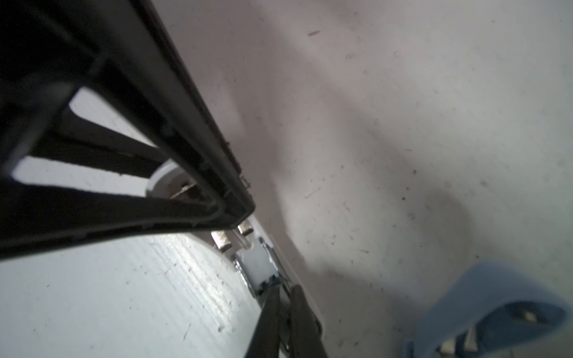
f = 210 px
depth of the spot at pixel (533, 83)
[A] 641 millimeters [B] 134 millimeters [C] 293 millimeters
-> [B]
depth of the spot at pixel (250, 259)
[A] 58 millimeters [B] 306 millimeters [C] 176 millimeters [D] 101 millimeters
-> [D]
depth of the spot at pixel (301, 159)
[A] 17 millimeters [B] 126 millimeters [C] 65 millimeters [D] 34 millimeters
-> [B]
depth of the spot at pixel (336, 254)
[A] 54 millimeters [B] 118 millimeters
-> [B]
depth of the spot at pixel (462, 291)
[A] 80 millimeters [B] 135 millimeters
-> [A]
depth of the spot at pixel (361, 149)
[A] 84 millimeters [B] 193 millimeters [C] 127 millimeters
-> [C]
